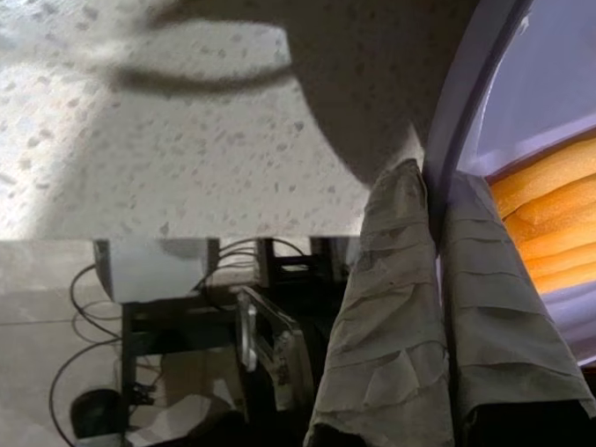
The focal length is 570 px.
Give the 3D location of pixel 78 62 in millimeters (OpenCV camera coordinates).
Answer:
(-57, -43, 161)

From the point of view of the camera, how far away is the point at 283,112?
0.591 feet

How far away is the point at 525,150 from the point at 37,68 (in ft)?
0.434

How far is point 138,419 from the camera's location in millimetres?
1415

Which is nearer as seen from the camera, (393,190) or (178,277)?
(393,190)

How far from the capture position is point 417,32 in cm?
17.0

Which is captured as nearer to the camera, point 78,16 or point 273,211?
point 78,16

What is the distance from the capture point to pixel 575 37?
0.135 meters

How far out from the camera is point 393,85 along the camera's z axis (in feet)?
0.590

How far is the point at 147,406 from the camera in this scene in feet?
4.660

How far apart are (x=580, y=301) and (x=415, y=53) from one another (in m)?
0.109

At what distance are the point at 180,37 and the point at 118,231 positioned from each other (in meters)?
0.070

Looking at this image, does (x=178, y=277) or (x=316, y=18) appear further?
(x=178, y=277)

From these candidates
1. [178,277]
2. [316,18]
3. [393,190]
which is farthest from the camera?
[178,277]

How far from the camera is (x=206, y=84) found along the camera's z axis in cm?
17.0

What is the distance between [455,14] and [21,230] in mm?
150

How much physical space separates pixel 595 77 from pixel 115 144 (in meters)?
0.139

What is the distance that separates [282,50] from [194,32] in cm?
2.5

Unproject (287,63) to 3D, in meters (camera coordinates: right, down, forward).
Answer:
(-0.002, -0.047, 0.170)

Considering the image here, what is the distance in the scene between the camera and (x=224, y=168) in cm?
19.0

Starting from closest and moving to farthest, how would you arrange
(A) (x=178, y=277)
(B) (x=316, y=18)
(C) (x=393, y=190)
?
(C) (x=393, y=190) → (B) (x=316, y=18) → (A) (x=178, y=277)

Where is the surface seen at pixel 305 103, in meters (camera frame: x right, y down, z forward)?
(0.003, -0.038, 0.180)

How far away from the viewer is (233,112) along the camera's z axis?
0.582ft
